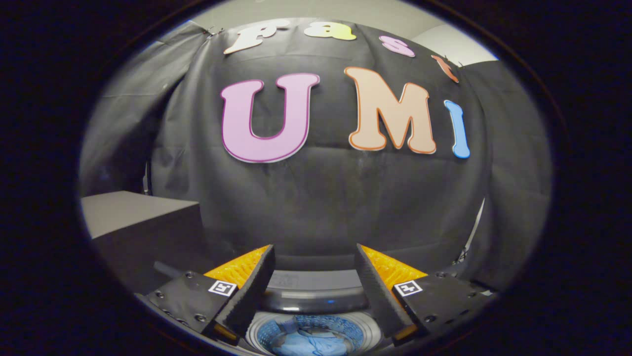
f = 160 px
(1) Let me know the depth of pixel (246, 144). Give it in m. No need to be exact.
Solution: Around 0.40 meters.
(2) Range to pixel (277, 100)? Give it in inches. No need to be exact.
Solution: Around 15 inches.
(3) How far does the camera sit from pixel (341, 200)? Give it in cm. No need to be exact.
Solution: Around 43 centimeters.
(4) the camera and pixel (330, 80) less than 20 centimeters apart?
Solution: No.
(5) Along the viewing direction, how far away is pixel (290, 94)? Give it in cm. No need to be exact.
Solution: Around 38 centimeters.
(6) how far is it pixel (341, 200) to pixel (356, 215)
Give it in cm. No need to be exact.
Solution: Around 7 centimeters.
